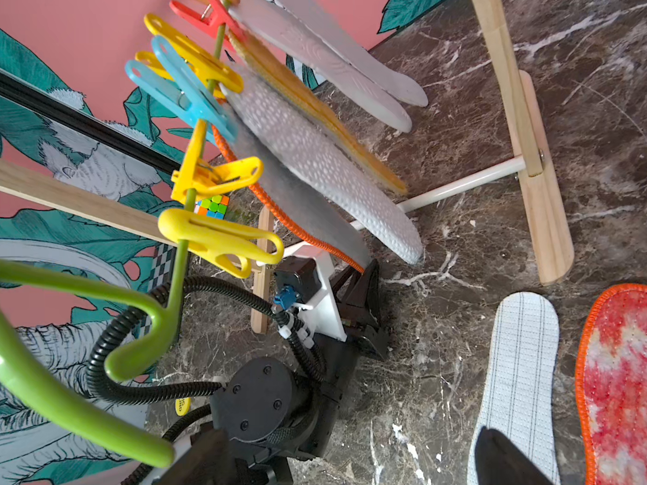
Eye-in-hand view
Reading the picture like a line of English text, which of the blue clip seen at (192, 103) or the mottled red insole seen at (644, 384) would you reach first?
the blue clip
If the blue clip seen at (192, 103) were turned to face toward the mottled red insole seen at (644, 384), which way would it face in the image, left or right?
right
